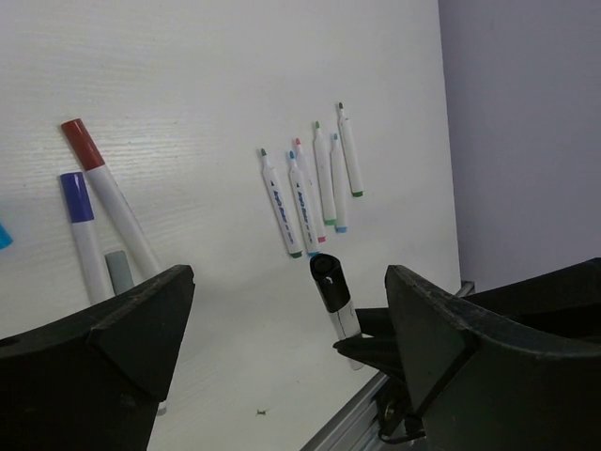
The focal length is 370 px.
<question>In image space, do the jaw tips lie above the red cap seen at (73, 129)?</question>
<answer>no</answer>
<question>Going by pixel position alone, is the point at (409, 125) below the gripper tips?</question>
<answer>no</answer>
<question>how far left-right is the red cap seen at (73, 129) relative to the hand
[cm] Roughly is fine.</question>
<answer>13 to the left</answer>
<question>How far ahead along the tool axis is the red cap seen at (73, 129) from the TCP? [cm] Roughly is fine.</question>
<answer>10</answer>
